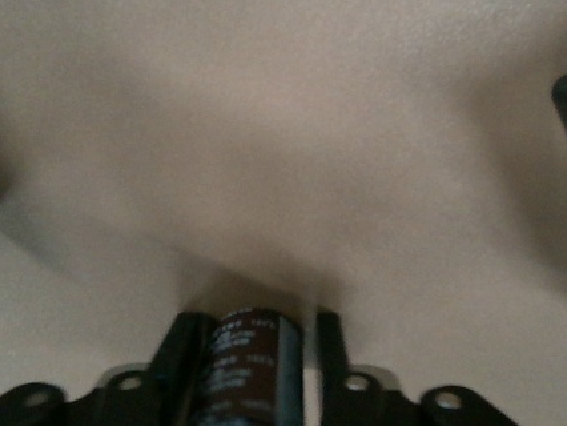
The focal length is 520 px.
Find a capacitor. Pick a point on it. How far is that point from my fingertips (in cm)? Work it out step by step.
Where the fingertips would meet: pixel (255, 361), depth ≈ 16.4 cm
Capacitor: pixel (246, 420), depth ≈ 10.9 cm
Forward = object depth - fingertip depth = 10.9 - 16.4 = -5.5 cm
Right of the fingertips ≈ 0.2 cm
Down from the fingertips ≈ -0.8 cm
Straight-line distance = √(forward² + right² + down²) = √((-5.5)² + 0.2² + (-0.8)²) = 5.6 cm
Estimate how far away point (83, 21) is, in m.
0.128
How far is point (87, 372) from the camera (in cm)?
15.7
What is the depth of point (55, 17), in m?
0.128
